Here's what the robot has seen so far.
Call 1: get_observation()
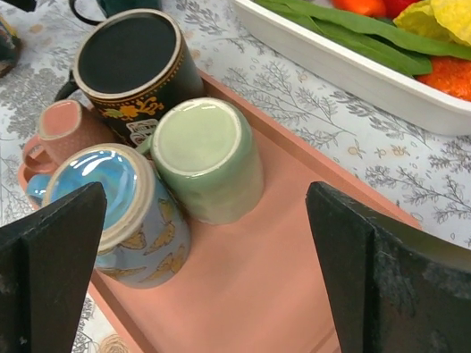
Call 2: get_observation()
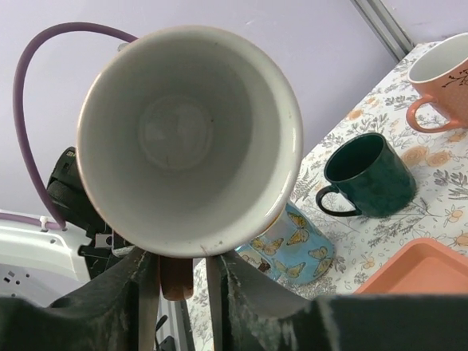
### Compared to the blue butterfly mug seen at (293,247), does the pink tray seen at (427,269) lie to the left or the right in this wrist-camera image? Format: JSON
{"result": "right"}

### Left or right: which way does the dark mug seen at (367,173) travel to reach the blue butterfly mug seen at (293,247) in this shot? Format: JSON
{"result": "left"}

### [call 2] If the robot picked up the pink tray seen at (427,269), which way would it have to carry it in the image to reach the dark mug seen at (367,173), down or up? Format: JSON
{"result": "up"}

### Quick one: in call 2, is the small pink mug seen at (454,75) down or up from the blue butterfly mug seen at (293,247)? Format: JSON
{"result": "up"}

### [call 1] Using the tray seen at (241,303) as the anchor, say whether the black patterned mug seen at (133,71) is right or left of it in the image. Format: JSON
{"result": "left"}

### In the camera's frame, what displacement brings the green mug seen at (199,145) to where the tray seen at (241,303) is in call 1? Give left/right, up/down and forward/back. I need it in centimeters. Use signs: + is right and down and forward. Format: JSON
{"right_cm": 3.4, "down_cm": 13.1, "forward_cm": 1.8}

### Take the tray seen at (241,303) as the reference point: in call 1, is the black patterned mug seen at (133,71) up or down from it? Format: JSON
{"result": "up"}

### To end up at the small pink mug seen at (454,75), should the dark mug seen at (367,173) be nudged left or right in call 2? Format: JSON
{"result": "right"}

